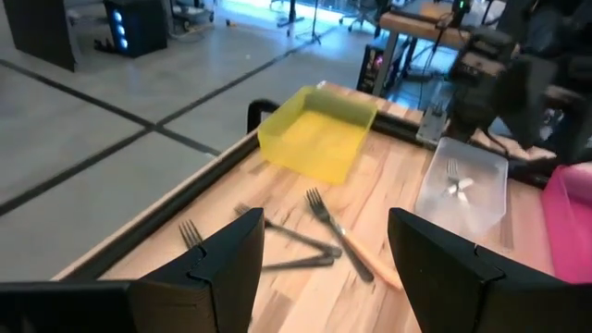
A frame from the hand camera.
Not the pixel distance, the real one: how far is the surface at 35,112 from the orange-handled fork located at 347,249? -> 251.5 centimetres
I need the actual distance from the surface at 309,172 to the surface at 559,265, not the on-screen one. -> 41.5 centimetres
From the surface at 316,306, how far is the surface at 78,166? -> 184.0 centimetres
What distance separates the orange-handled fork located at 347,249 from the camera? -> 44.4 centimetres
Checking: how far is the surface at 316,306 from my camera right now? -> 37.3 centimetres
